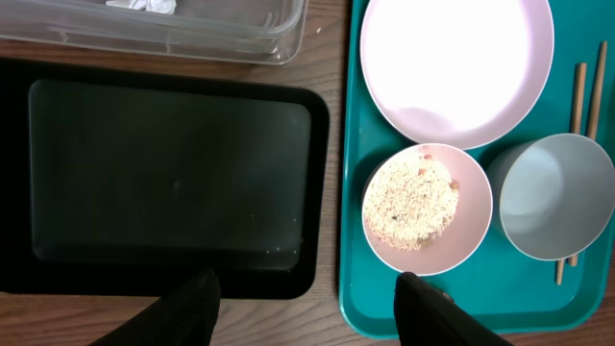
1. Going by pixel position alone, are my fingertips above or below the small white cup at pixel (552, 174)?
The fingertips appear below the small white cup at pixel (552, 174) in the camera image.
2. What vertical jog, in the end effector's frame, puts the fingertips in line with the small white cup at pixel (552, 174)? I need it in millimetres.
The gripper should go 72 millimetres down.
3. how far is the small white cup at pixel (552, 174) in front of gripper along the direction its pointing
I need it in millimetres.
224 millimetres ahead.
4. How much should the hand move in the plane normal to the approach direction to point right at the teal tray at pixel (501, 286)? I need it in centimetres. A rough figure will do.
Shift 22 centimetres to the right and 19 centimetres down.
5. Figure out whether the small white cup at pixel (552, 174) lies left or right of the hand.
Right, as far as I can tell.
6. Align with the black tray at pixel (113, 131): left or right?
Confirmed: left.
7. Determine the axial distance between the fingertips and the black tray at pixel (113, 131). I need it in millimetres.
Roughly 196 millimetres.
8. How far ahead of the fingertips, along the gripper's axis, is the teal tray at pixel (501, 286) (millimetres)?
Around 186 millimetres to go.
